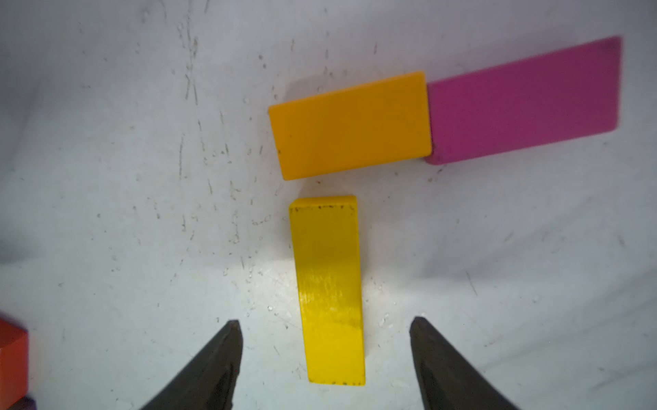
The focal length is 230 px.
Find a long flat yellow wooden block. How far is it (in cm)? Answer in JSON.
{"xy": [328, 290], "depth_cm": 10.7}
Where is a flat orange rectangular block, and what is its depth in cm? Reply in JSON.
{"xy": [350, 126], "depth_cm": 9.0}
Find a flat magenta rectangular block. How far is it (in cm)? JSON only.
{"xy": [522, 101], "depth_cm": 8.1}
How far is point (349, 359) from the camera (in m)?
0.114
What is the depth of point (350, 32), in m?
0.096
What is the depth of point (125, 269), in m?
0.138
